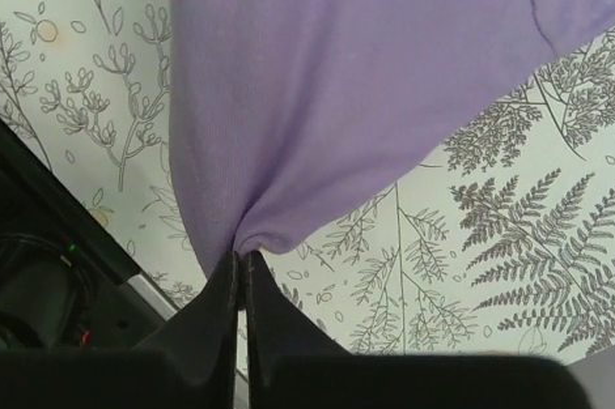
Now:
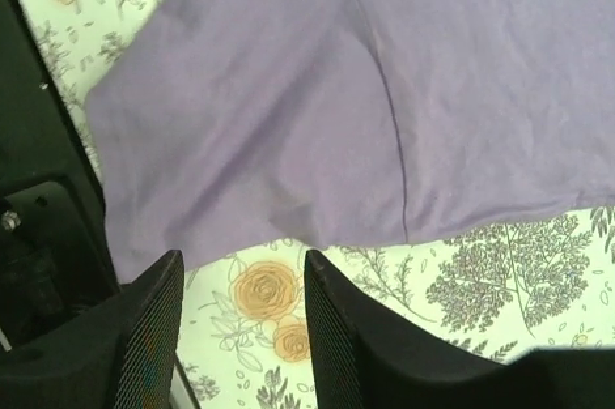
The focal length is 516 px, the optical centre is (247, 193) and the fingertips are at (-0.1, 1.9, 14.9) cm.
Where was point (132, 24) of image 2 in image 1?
out of view
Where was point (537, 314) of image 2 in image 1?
[581, 128]
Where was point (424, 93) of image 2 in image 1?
out of view
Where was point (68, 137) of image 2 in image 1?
out of view
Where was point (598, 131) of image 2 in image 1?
out of view
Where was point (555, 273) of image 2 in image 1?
[599, 66]
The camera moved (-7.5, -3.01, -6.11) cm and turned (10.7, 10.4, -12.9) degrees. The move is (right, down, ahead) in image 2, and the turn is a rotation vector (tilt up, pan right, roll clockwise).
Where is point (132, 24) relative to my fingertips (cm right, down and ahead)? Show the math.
Same point in image 1: out of view, so can't triangulate
Depth ≈ 25.3 cm
Right of the camera = (x − centre x) × depth ÷ focal length = (132 − 247) × 25.3 ÷ 516 = -5.6 cm
Down from the camera = (y − centre y) × depth ÷ focal length = (24 − 193) × 25.3 ÷ 516 = -8.3 cm
From the fingertips = (right, down, depth) − fingertips = (-5.6, -8.3, 25.3) − (-0.1, 1.9, 14.9) = (-5.5, -10.2, 10.4) cm
If I closed now, would that point be between the fingertips? no
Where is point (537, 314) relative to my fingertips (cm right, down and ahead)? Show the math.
Same point in image 1: (581, 128)
Lens distortion: small
Corrected for the turn = (581, 128) rotated by (-10.7, -10.4, 12.9) degrees = (458, 285)
Parallax in x = 458 − 537 = -79 px
Pixels from centre = 458 − 247 = 211 px
Depth = (focal length × move right − pixels from centre × move ahead) ÷ parallax = (516 × (-7.5) − 211 × (-6.11)) ÷ (-79) = (-3870 − (-1289.21)) ÷ (-79) = -2580.79 ÷ (-79) = 32.7 cm
Right of the camera ≈ 18.6 cm
Down from the camera ≈ 7.7 cm
From the fingertips = (right, down, depth) − fingertips = (18.6, 7.7, 32.7) − (-0.1, 1.9, 14.9) = (18.7, 5.8, 17.8) cm
If I closed now, would that point be between the fingertips? no
